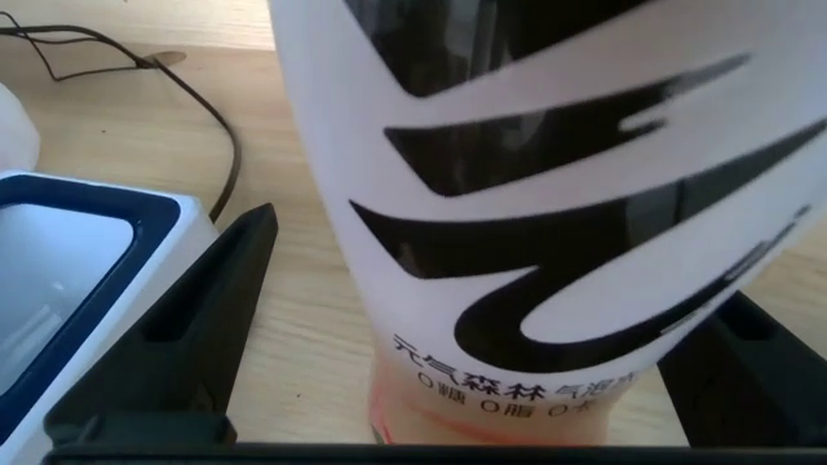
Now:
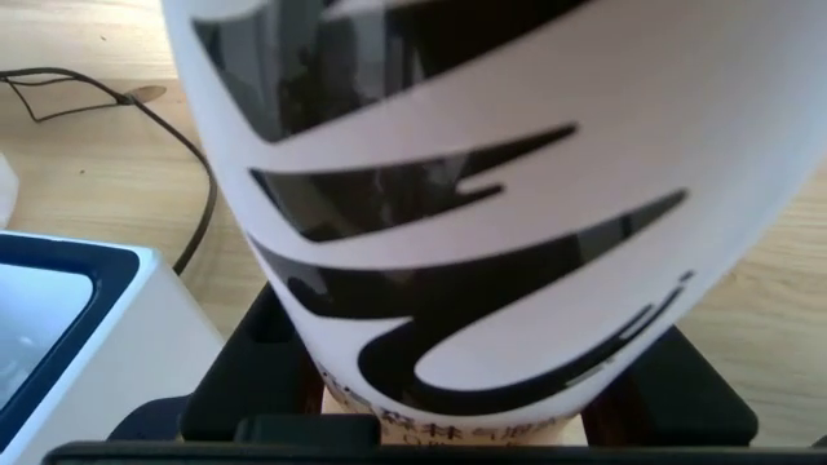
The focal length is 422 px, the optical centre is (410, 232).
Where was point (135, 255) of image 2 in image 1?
[175, 202]
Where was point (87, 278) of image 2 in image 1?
[127, 223]
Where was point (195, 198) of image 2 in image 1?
[218, 162]
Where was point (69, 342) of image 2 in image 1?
[111, 283]
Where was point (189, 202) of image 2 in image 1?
[212, 165]
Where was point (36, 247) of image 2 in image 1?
[74, 191]
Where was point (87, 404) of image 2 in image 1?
hidden
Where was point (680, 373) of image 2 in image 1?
[764, 327]
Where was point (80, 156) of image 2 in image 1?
[101, 117]
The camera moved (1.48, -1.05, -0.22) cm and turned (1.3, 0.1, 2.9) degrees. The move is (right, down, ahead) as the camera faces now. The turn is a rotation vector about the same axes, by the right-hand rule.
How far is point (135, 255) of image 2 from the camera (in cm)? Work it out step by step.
In image 1: (175, 202)
Lens distortion: small
With the camera's turn undone = (175, 202) rotated by (-1.3, -0.1, -2.9) degrees = (173, 224)
Disparity in x = 173 - 135 = 38 px
Pixels from centre = 173 - 410 = -237 px
Depth = (focal length × move right - pixels from centre × move ahead) / disparity = (422 × 1.48 - (-237) × (-0.22)) / 38 = (624.56 - 52.14) / 38 = 572.42 / 38 = 15.1 cm
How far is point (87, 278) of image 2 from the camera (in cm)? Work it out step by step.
In image 1: (127, 223)
Lens distortion: small
With the camera's turn undone = (127, 223) rotated by (-1.3, -0.1, -2.9) degrees = (126, 247)
Disparity in x = 126 - 87 = 39 px
Pixels from centre = 126 - 410 = -284 px
Depth = (focal length × move right - pixels from centre × move ahead) / disparity = (422 × 1.48 - (-284) × (-0.22)) / 39 = (624.56 - 62.48) / 39 = 562.08 / 39 = 14.4 cm
